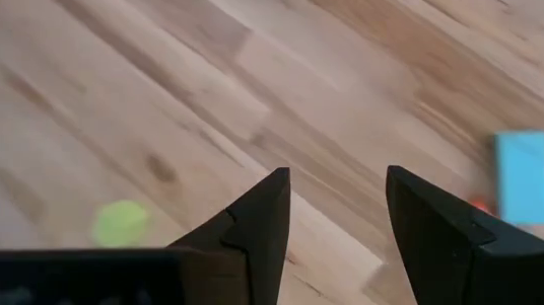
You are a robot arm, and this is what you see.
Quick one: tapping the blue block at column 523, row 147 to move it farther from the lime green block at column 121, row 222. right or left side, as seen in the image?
left

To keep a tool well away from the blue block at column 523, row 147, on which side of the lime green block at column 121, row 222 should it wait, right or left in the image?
left

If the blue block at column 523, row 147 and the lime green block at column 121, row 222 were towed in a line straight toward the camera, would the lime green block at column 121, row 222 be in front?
no

